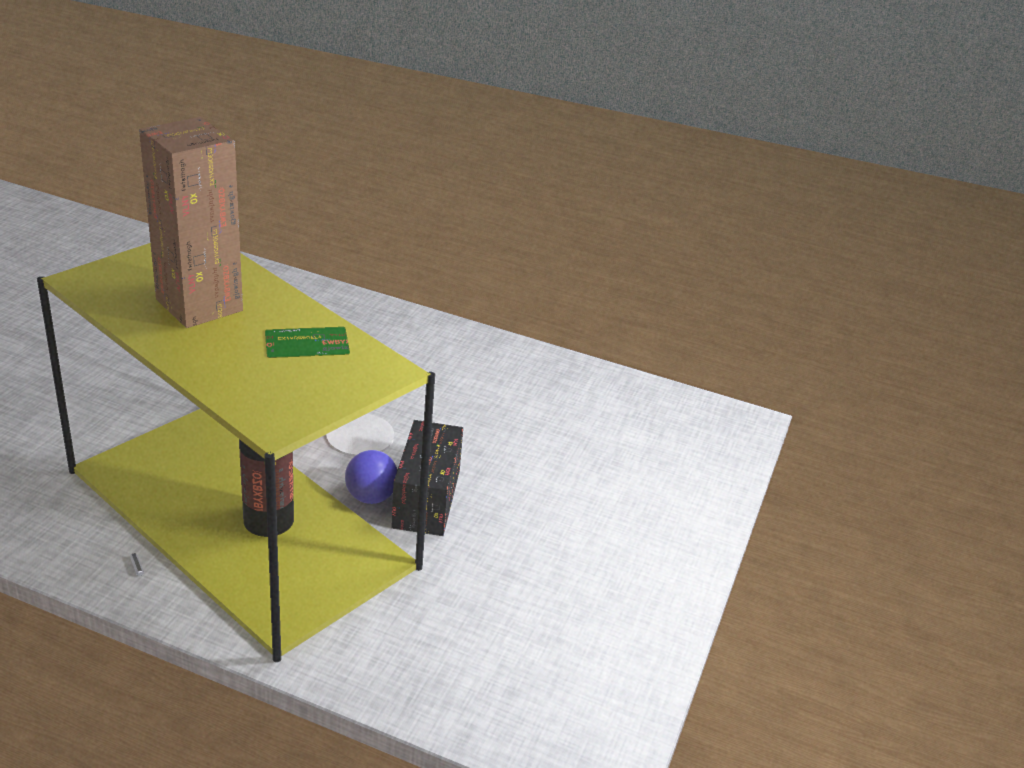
I want to know how far pixel (387, 491) is from the camera. In m, please. Reply in plain English.
Pixel (387, 491) sits about 1.40 m away.
I need to know which of the card located at (306, 342) and pixel (70, 664) is farther from the camera. Reply in plain English.
The farther one is pixel (70, 664).
Depth of the box located at (438, 479) from the viewer (m)? Reply in plain English.
1.36 m.
Order pixel (268, 707) and the coaster located at (362, 436) by distance to the camera: which is closest? Reply in plain English.
The coaster located at (362, 436), it seems.
Work out how far pixel (274, 662) is from pixel (759, 212). In m, please. Reply in plain English.
They're about 3.17 m apart.
Under 2 m from the camera, pixel (956, 443)?
No.
which one is more distant pixel (274, 662) or pixel (759, 212)
Reply in plain English.
Pixel (759, 212) is further away.
